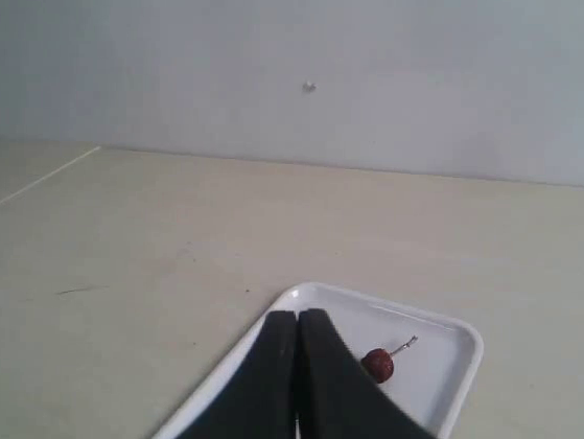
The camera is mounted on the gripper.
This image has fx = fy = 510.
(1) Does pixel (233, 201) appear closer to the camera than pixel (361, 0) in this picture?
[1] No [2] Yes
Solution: 1
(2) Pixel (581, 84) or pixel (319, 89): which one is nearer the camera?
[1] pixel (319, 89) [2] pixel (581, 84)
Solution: 2
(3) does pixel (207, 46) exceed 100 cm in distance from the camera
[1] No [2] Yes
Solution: 1
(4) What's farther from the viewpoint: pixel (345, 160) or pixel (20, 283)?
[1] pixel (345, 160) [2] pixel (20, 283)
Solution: 1
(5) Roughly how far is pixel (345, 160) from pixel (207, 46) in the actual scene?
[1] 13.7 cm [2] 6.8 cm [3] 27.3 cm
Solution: 3
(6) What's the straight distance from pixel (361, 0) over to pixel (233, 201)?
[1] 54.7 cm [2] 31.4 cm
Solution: 2
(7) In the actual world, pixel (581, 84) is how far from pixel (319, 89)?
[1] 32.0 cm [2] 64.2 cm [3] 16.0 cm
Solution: 1
